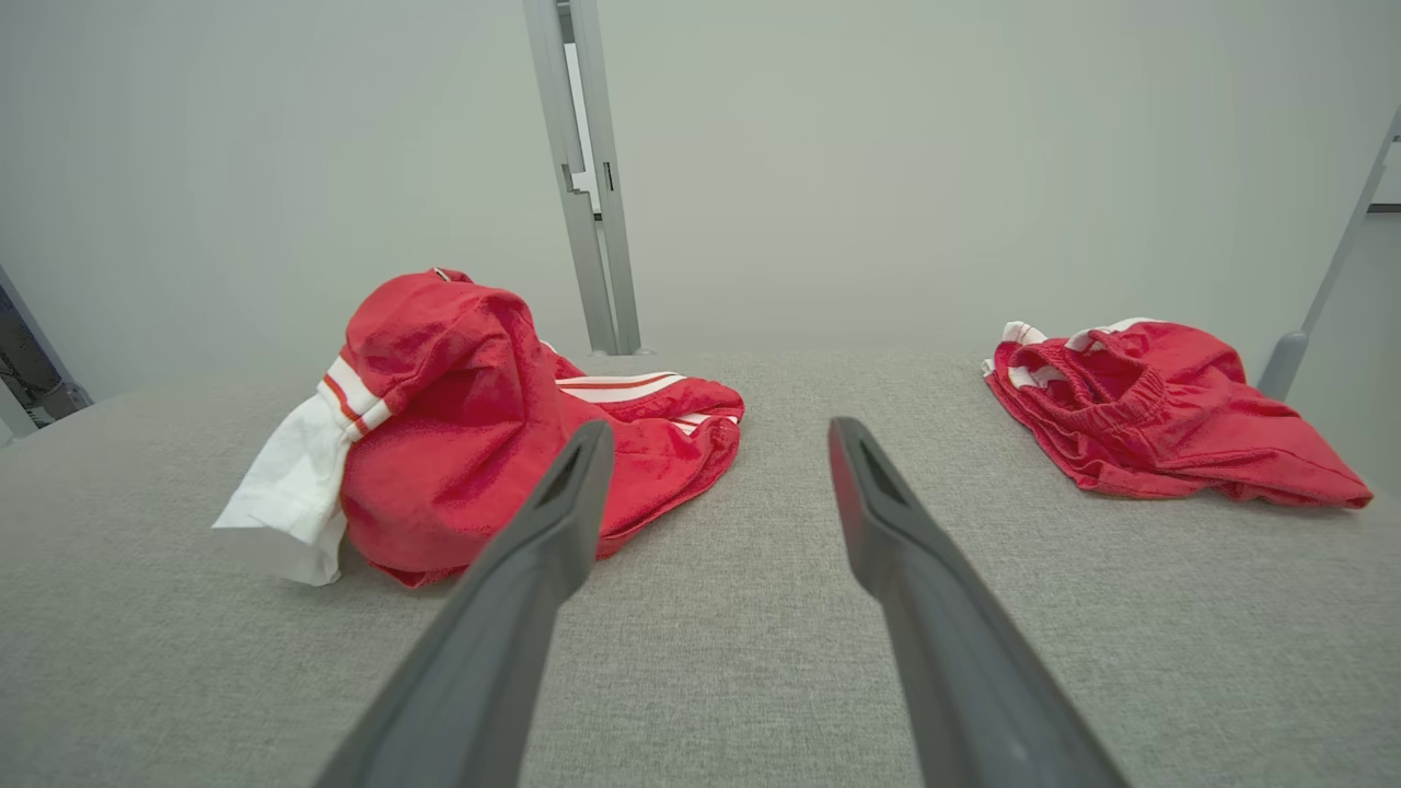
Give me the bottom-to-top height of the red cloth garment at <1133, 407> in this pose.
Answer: 0.05 m.
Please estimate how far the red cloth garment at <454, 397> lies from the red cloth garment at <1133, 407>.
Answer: 0.33 m.
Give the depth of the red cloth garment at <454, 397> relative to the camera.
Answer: 0.23 m.
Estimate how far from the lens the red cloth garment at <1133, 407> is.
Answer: 0.27 m.
